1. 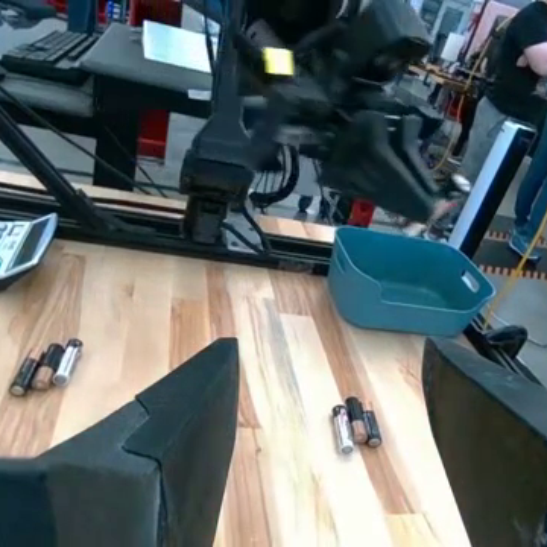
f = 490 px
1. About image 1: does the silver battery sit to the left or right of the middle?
left
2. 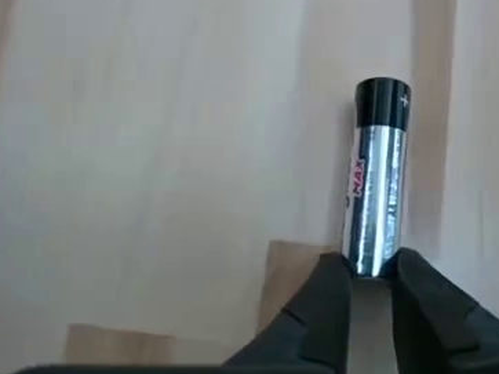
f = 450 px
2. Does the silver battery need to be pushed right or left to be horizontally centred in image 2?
left
